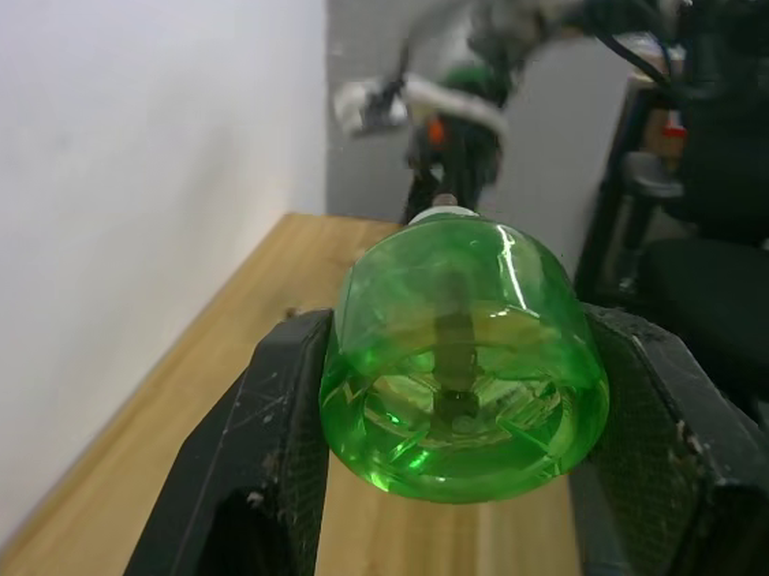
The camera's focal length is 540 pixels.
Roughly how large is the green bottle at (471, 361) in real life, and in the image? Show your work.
Actual size: about 4.6 cm
Edges: (443, 501), (499, 224)
Apparent size = sqrt((499 - 443)^2 + (501 - 224)^2) = 283 px
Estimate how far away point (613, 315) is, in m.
0.084
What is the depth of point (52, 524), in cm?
29.6
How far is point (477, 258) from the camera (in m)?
0.083
